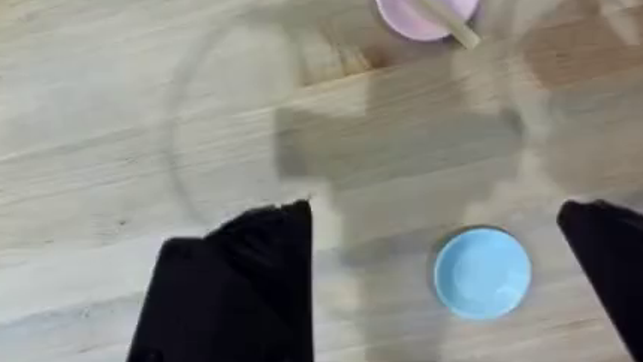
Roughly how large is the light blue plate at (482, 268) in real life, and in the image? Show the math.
Real span ≈ 7.8 cm
Edges: (434, 273), (530, 273)
Span in the image = 530 - 434 = 96 px
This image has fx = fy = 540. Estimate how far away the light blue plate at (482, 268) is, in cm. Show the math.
Distance = focal length × real span / span in the image = 540 × 7.8 / 96 = 43.9 cm
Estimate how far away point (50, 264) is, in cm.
47.3
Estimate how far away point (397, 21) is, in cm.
41.6
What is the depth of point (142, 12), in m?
0.43
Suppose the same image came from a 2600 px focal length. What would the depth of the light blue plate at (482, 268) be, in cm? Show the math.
Distance = focal length × real span / span in the image = 2600 × 7.8 / 96 = 211.2 cm
